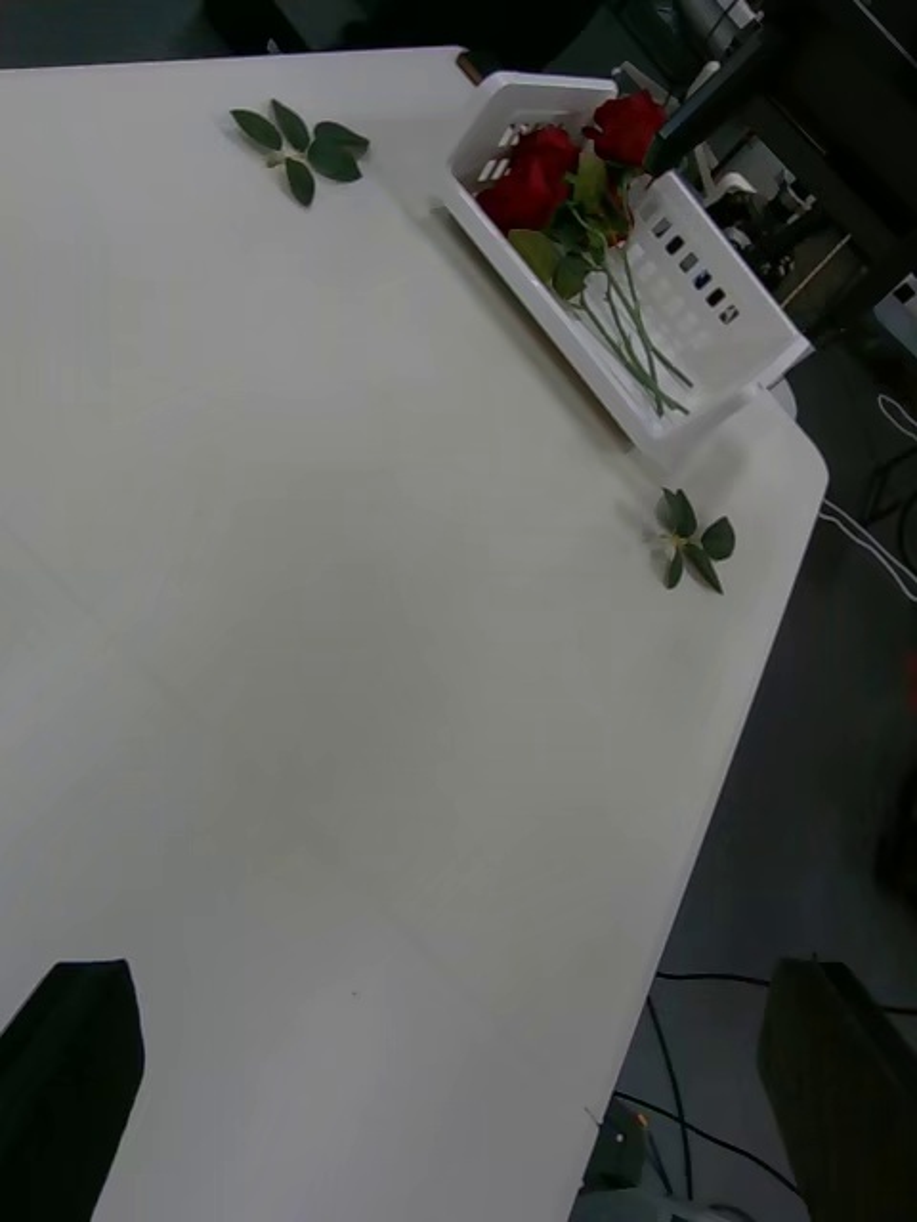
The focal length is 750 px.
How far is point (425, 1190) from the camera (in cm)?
34.9
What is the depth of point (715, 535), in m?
0.751
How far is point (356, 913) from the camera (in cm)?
38.8
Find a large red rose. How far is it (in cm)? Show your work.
Location: (526, 193)
Endpoints: (506, 174), (547, 223)
Apparent size = sqrt((547 - 506)^2 + (223 - 174)^2) = 64 px
Actual size ≈ 6.2 cm
Distance = focal length * actual size / apparent size = 750 * 6.2 / 64 = 72.7 cm
